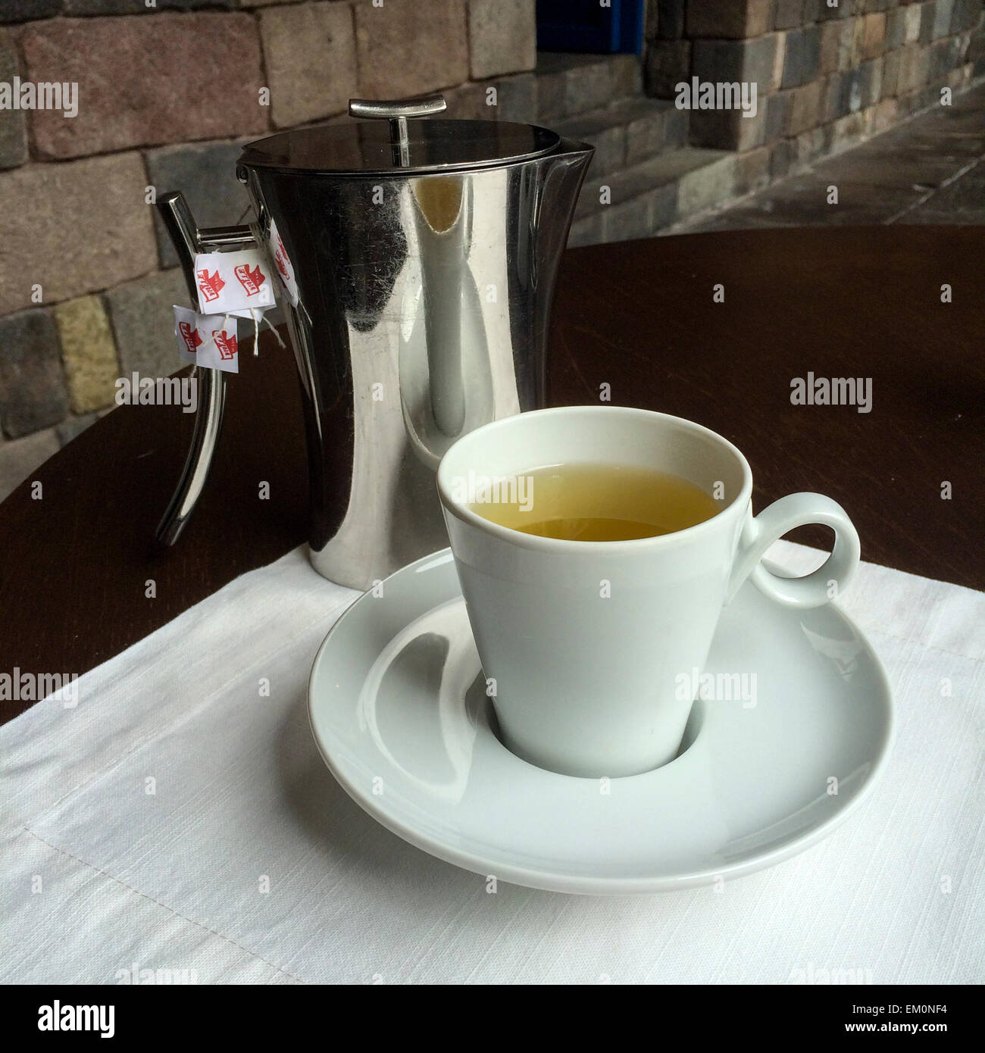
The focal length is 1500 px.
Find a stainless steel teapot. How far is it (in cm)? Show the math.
Location: (394, 307)
Edges: (318, 572), (445, 104)
Size in pixels = √((445 − 318)² + (572 − 104)²) = 485 px
Physical size ≈ 16.0 cm
Depth = focal length × physical size / size in pixels = 1500 × 16.0 / 485 = 49.5 cm
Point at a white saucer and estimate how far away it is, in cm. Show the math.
Location: (620, 823)
Edges: (313, 731), (882, 764)
Size in pixels = √((882 − 313)² + (764 − 731)²) = 570 px
Physical size ≈ 15.2 cm
Depth = focal length × physical size / size in pixels = 1500 × 15.2 / 570 = 40.0 cm
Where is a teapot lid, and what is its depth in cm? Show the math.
Location: (397, 142)
Edges: (245, 148), (558, 136)
Size in pixels = √((558 − 245)² + (148 − 136)²) = 313 px
Physical size ≈ 10.1 cm
Depth = focal length × physical size / size in pixels = 1500 × 10.1 / 313 = 48.4 cm
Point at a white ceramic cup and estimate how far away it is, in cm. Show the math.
Location: (614, 596)
Edges: (501, 732), (728, 442)
Size in pixels = √((728 − 501)² + (732 − 442)²) = 368 px
Physical size ≈ 9.8 cm
Depth = focal length × physical size / size in pixels = 1500 × 9.8 / 368 = 39.9 cm
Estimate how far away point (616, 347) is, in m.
0.684
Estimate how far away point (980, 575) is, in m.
0.495
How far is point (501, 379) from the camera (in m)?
0.513
